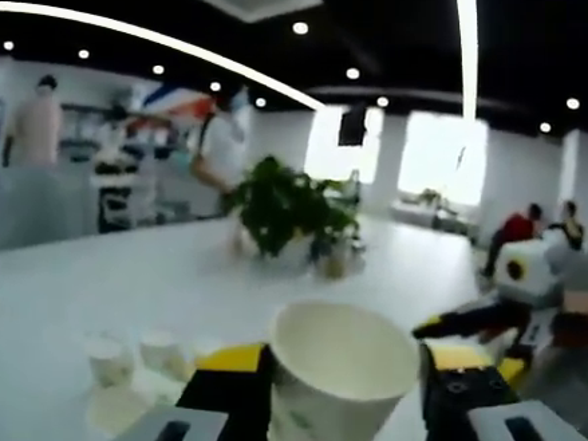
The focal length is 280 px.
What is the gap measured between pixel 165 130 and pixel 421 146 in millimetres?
4771

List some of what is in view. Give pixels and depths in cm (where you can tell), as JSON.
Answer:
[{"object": "white tabletop", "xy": [42, 311]}, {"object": "potted plant", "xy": [288, 209], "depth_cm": 72.8}, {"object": "held paper cup", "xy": [334, 389]}]

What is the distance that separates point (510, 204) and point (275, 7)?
4585mm

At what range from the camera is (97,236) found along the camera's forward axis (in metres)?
0.868

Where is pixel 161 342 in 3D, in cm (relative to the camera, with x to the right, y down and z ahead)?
(-16.7, 14.5, 30.1)

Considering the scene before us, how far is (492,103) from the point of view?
3495 millimetres

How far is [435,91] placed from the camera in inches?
150.98

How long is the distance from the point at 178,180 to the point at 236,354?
8.692 ft

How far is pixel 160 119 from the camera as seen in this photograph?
469.8 centimetres

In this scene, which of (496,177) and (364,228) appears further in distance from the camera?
(496,177)

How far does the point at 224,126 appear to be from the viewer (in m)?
1.514

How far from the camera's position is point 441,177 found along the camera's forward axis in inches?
180.53

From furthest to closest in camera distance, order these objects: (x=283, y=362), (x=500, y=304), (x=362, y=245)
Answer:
(x=362, y=245), (x=500, y=304), (x=283, y=362)

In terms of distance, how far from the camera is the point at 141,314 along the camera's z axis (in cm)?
48.4

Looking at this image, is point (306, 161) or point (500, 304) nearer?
point (500, 304)

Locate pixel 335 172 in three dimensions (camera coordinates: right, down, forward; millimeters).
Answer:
(827, -972, 5668)

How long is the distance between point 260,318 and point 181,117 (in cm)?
539.7

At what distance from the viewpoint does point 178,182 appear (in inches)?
97.83
